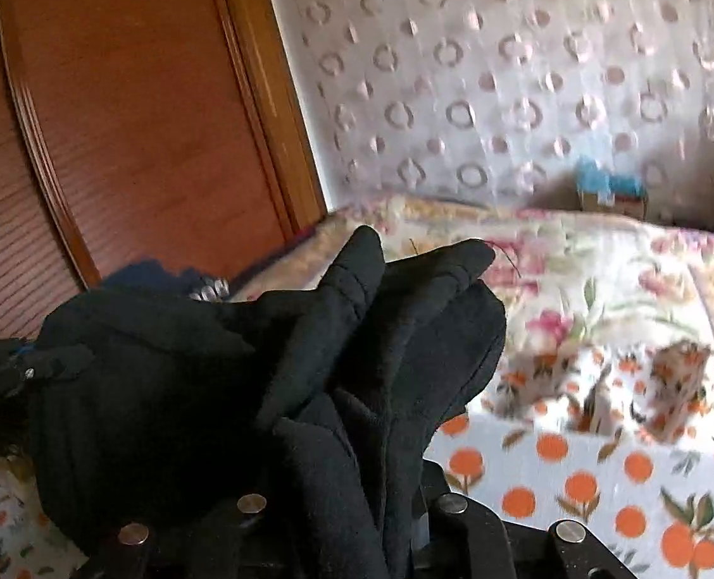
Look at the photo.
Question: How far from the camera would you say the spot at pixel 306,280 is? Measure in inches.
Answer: around 38.2 inches

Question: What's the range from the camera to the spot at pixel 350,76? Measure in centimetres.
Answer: around 177.6 centimetres

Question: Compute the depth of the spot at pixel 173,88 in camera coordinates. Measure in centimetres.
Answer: around 85.9 centimetres

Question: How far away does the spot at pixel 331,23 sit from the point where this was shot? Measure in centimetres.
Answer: around 164.6 centimetres

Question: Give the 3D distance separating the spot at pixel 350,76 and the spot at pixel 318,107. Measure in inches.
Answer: around 10.3 inches

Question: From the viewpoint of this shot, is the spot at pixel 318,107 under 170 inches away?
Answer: yes

